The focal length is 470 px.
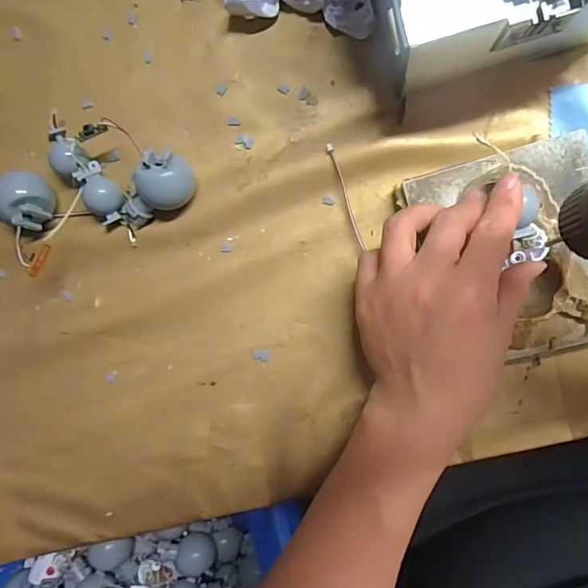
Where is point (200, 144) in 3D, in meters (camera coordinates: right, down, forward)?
(-0.062, -0.100, 0.312)

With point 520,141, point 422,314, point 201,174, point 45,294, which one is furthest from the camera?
point 45,294

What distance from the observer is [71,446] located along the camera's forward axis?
353mm

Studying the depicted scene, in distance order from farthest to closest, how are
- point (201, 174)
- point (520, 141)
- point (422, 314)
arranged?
point (201, 174), point (520, 141), point (422, 314)

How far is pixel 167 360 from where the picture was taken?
1.071 feet

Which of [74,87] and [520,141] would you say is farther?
[74,87]

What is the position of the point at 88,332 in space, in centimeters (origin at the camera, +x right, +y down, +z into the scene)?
(-14.6, 2.7, 34.1)

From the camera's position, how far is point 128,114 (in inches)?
12.55

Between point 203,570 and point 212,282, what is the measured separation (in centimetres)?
27.9

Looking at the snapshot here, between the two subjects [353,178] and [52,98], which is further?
[52,98]

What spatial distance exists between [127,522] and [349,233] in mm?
258

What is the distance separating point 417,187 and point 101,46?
0.785ft

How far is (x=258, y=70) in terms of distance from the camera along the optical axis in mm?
304

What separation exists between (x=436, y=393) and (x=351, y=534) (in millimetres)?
83

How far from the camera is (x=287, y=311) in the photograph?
0.312 m

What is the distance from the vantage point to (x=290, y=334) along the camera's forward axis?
31.3cm

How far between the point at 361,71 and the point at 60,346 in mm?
281

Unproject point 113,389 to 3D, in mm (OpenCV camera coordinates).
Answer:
(-128, 67, 340)

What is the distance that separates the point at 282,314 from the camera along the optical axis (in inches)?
12.32

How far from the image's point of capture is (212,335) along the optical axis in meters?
0.322

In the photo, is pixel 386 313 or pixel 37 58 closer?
pixel 386 313

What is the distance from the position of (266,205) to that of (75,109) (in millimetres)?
153

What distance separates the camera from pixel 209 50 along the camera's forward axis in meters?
0.311
